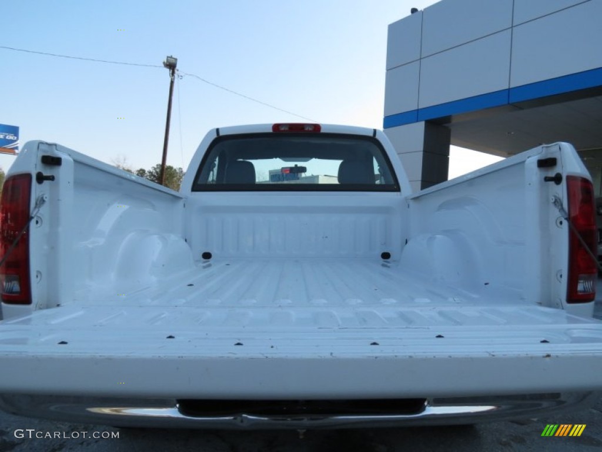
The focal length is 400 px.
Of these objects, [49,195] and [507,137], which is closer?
[49,195]

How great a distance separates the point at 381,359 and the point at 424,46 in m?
13.0

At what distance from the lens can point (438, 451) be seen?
7.34 ft

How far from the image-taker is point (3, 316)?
1.77 m

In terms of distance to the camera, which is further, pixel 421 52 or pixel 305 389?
pixel 421 52

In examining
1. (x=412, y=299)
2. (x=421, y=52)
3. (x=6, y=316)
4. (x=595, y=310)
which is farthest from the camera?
(x=421, y=52)

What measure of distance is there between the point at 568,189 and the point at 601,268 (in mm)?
365

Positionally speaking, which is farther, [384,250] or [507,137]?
[507,137]

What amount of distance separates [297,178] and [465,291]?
1971 millimetres

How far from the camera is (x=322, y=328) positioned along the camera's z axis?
1.59 meters

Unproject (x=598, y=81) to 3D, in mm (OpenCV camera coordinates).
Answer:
(6343, -3081, 8562)

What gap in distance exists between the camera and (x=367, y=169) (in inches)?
154

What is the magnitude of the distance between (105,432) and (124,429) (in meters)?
0.16

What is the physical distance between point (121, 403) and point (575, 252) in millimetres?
1964

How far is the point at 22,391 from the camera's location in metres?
1.31

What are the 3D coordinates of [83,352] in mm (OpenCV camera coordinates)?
(-709, 414, 1310)

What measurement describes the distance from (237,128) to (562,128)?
44.0ft

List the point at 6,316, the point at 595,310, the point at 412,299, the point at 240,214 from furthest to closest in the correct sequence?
the point at 595,310 > the point at 240,214 > the point at 412,299 > the point at 6,316

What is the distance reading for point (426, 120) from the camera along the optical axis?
1220 centimetres

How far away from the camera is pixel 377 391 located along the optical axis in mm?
1315

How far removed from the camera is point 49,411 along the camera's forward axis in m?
1.47

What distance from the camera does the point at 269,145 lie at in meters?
3.87

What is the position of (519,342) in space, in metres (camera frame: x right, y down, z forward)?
(0.78, 0.42, 1.44)
